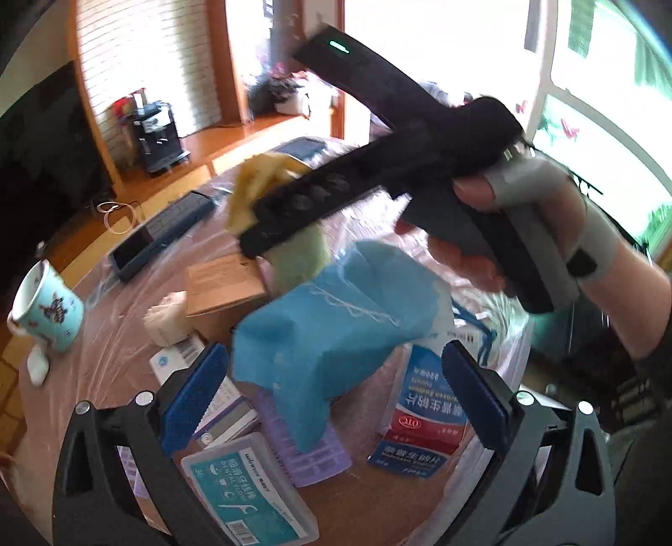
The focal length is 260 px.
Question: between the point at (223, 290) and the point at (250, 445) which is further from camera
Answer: The point at (223, 290)

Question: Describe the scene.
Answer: A cluttered table covered with clear plastic holds a blue cloth, small boxes, a packet and a patterned mug. A hand holds a black device above the table, and two gripper jaws with blue pads reach in from the bottom. Behind are a wooden ledge with a black machine and bright windows.

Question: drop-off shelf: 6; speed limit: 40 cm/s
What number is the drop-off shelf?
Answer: The drop-off shelf is number 6.

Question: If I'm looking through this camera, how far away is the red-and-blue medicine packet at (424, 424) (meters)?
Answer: 0.113 metres

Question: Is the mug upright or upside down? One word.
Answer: Upright.

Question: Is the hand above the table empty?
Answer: No, it is holding a black device.

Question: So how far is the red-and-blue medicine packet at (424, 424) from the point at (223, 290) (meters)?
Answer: 0.144 metres

